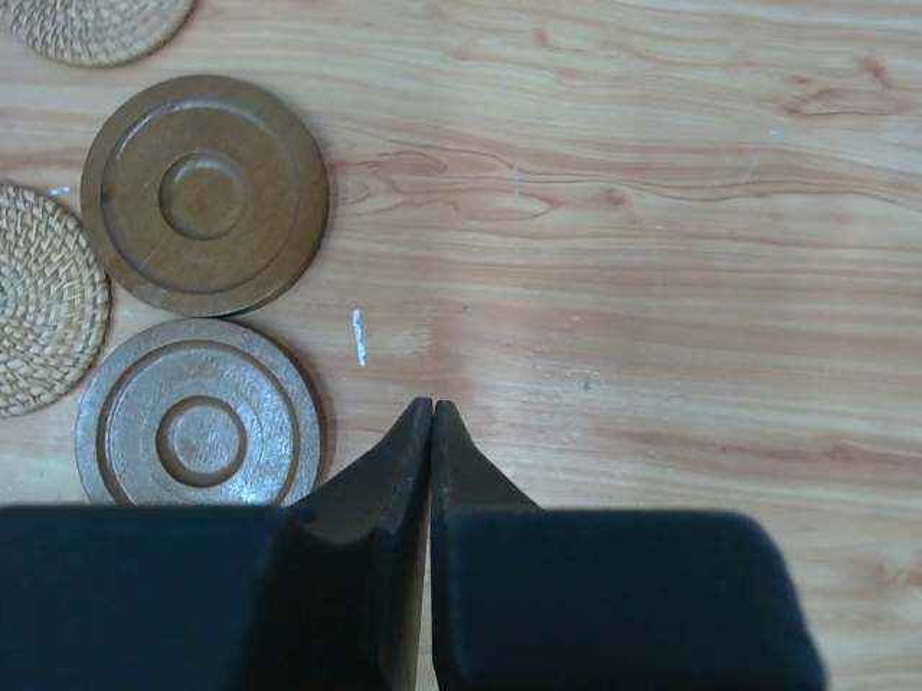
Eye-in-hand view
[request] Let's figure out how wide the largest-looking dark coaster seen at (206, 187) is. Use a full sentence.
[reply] A gripper closing on the largest-looking dark coaster seen at (206, 187) needs an opening of about 4.4 in.
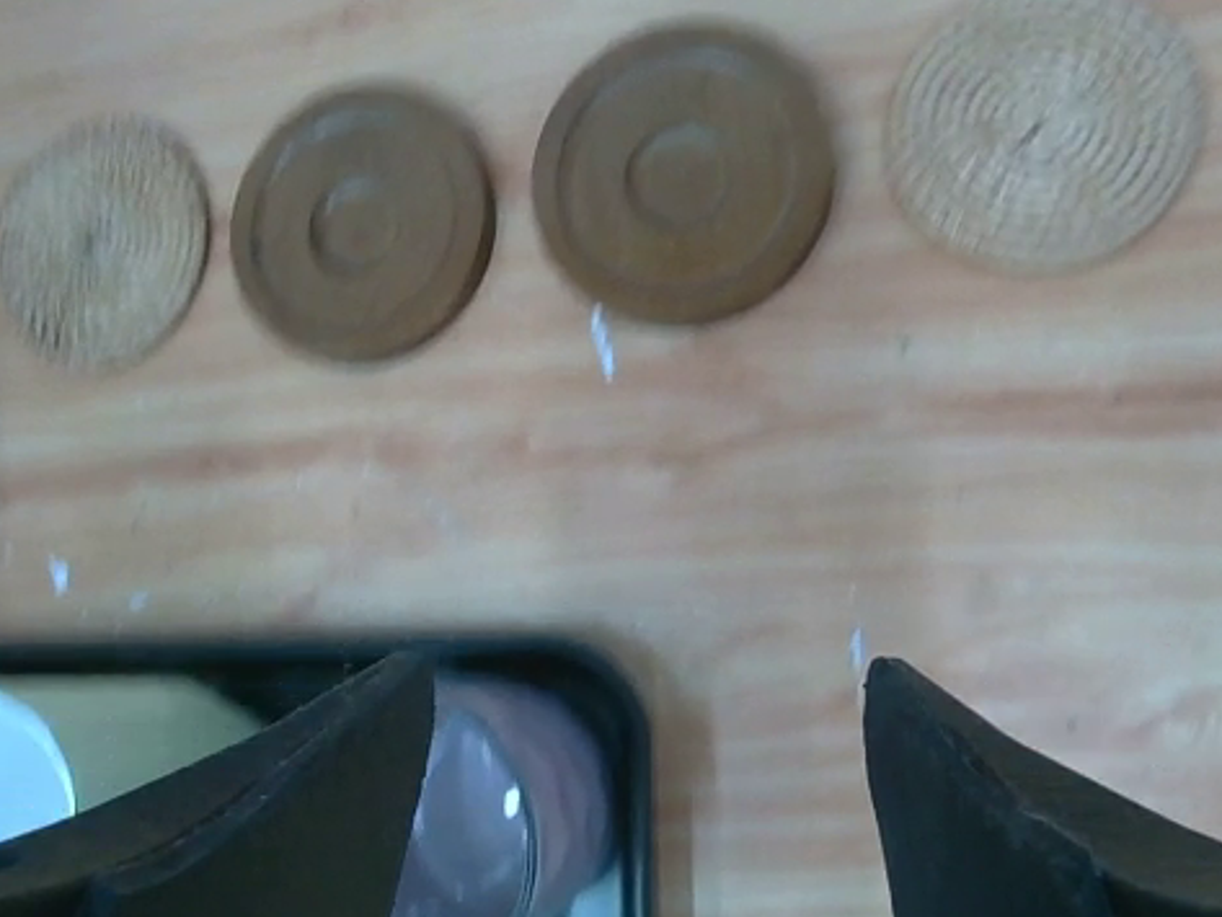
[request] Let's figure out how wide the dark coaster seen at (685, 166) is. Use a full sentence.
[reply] A gripper closing on the dark coaster seen at (685, 166) needs an opening of about 4.2 in.
